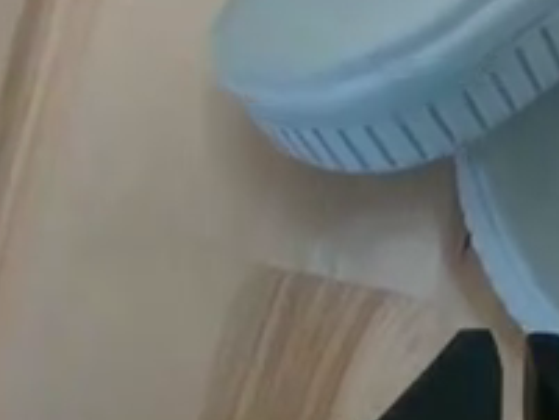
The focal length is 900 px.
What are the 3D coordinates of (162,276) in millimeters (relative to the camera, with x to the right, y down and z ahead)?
(-29, 17, 240)

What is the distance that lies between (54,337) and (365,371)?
0.079 m

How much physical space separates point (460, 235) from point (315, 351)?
0.049 metres

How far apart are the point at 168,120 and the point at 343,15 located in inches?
3.38

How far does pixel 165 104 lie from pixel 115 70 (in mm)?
16

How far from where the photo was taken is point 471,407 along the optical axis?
81 millimetres

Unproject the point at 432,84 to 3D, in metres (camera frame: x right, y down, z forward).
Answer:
(0.029, -0.023, 0.165)

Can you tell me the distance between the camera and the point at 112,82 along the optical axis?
24.8 cm

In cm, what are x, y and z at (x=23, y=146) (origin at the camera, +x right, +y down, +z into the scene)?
(-6.4, -1.6, 24.4)

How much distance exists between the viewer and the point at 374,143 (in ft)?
0.588

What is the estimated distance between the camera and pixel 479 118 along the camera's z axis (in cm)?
17.2

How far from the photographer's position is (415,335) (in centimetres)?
23.7

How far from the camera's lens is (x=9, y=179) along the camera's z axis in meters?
0.243

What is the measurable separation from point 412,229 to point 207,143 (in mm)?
59

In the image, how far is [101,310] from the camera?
0.781 ft

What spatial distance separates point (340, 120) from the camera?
17.5 centimetres

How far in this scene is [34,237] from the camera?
241 mm
